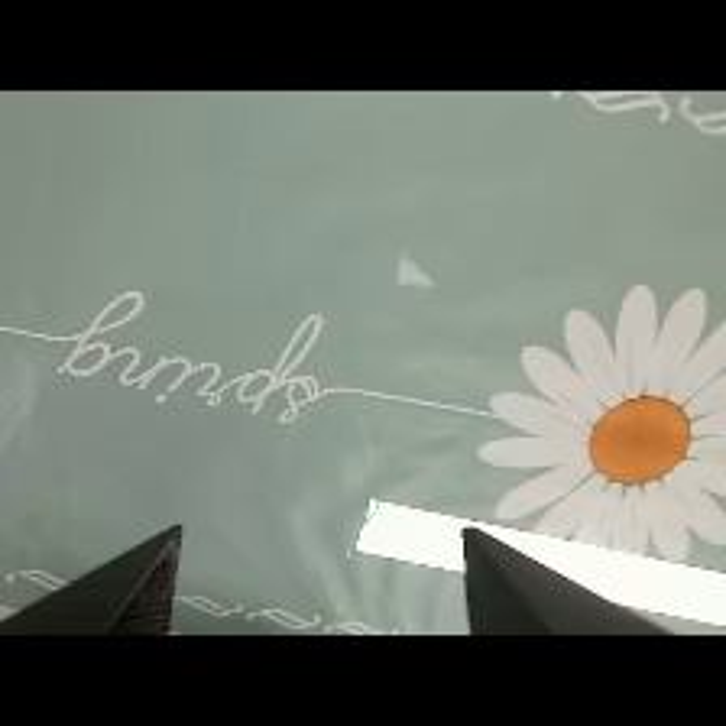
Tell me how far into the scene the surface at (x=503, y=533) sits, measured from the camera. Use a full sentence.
The distance from the camera to the surface at (x=503, y=533) is 305 millimeters.
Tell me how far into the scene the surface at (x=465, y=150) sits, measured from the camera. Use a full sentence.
The distance from the camera to the surface at (x=465, y=150) is 245 millimeters.
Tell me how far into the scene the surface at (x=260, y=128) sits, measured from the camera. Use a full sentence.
The distance from the camera to the surface at (x=260, y=128) is 244 millimeters.
